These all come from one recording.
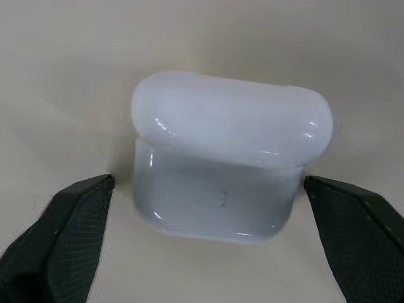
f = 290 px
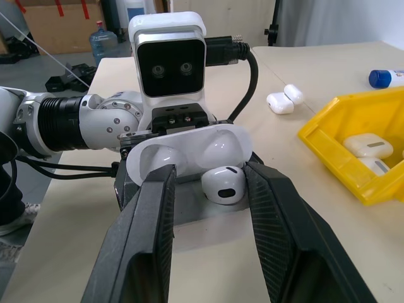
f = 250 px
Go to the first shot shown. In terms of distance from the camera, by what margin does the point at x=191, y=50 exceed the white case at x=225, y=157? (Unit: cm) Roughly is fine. 2 cm
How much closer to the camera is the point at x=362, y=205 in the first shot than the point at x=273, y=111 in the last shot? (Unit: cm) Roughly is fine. 35 cm
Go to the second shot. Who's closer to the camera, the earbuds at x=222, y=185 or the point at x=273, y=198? the point at x=273, y=198
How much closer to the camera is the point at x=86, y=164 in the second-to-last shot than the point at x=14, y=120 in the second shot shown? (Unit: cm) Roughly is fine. 13 cm
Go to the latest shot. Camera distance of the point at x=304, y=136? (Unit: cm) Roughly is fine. 31 cm
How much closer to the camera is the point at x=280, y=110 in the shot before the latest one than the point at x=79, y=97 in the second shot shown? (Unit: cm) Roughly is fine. 18 cm
